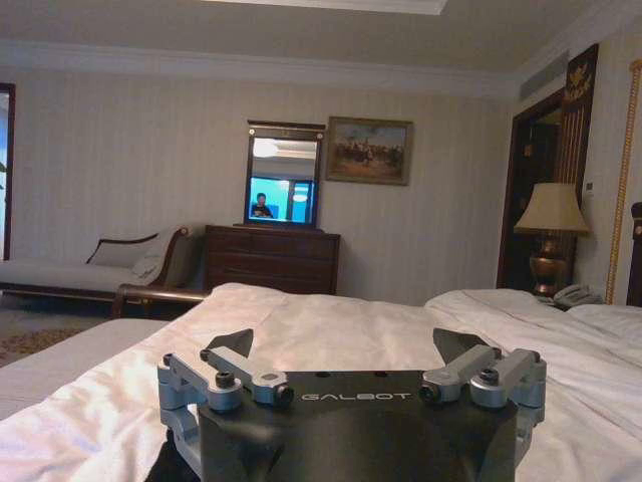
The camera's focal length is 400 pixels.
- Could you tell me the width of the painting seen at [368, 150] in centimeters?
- 75 centimeters
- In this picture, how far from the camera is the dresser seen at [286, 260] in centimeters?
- 327 centimeters
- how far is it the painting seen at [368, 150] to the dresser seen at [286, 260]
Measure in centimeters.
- 130 centimeters
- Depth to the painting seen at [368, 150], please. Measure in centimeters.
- 367 centimeters
